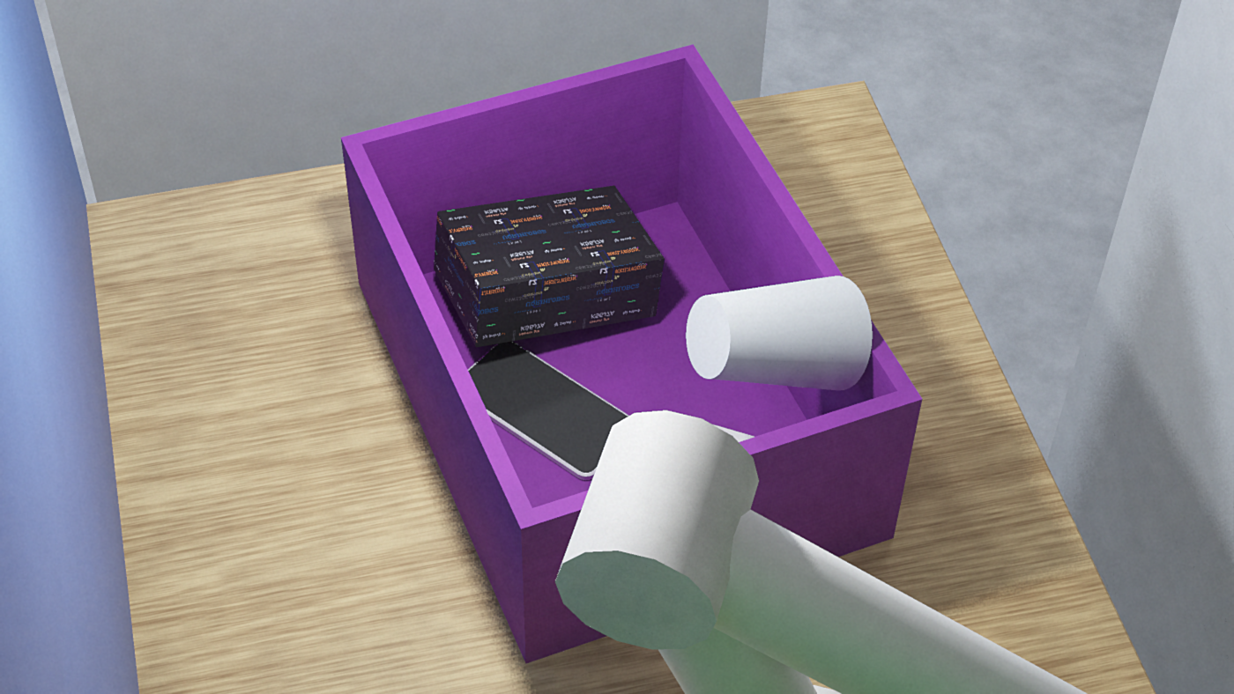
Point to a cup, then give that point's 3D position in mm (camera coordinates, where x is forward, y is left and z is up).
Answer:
(784,335), at (1422, -117, 8)

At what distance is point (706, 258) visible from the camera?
1735 mm

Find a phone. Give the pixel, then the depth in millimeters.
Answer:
(545, 408), 1617 millimeters

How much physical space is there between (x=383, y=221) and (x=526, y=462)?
0.728 ft

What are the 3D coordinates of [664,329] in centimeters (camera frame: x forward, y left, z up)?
(168.3, -3.9, 1.4)

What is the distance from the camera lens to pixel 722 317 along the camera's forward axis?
1.41 m

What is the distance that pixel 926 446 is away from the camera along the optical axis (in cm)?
161.2

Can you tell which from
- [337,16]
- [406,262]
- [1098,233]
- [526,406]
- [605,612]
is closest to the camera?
[605,612]

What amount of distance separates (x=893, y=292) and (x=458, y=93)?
0.67 metres

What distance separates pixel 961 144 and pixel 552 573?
74.74 inches

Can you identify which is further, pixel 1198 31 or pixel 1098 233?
pixel 1098 233

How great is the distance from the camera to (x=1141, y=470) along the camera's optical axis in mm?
2208

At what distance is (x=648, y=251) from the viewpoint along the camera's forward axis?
1.64m

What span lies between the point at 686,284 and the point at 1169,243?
0.60m

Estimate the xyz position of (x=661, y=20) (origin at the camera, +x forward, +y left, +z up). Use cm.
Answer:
(218.7, -4.8, 35.1)

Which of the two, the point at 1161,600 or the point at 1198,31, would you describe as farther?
the point at 1161,600

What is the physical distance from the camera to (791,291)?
1444 millimetres

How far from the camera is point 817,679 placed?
116.4 cm

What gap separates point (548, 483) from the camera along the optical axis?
1579 mm
